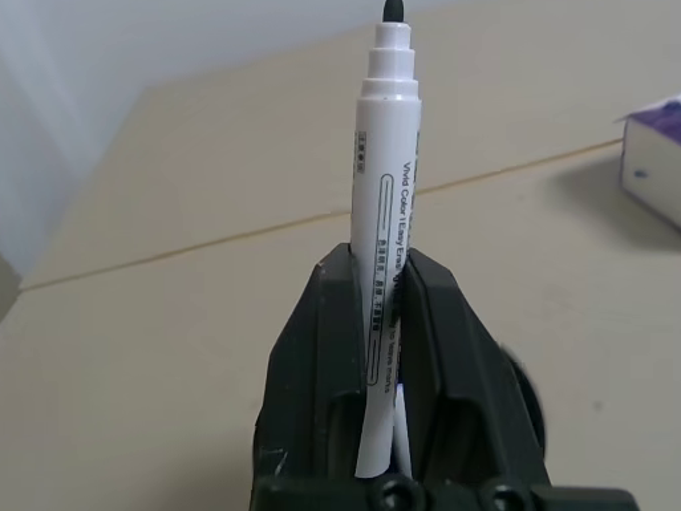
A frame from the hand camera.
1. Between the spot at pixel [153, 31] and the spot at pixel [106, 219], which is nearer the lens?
spot at pixel [106, 219]
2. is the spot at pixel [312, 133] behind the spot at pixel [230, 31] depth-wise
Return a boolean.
false
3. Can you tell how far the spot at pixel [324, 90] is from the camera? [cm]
69.1
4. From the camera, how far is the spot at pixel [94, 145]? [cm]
100.4
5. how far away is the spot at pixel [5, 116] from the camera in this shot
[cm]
95.3
